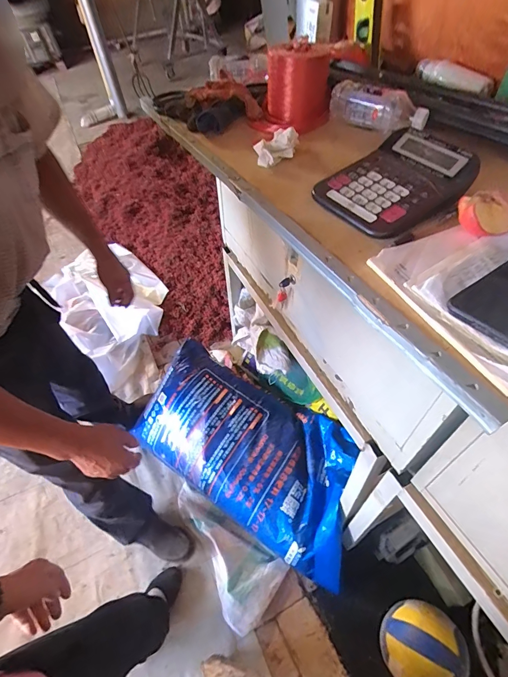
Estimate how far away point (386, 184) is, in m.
0.440
